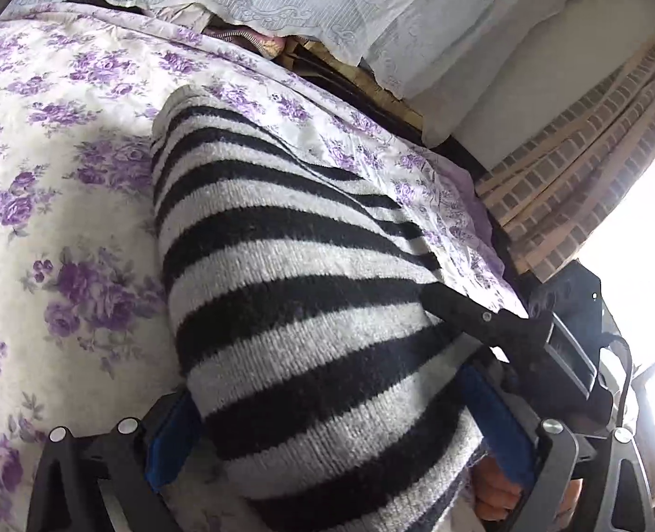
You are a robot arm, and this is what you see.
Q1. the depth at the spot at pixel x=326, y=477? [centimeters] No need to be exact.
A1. 6cm

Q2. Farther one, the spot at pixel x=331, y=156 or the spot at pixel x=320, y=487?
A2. the spot at pixel x=331, y=156

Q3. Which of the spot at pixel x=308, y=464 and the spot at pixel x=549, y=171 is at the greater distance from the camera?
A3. the spot at pixel x=549, y=171

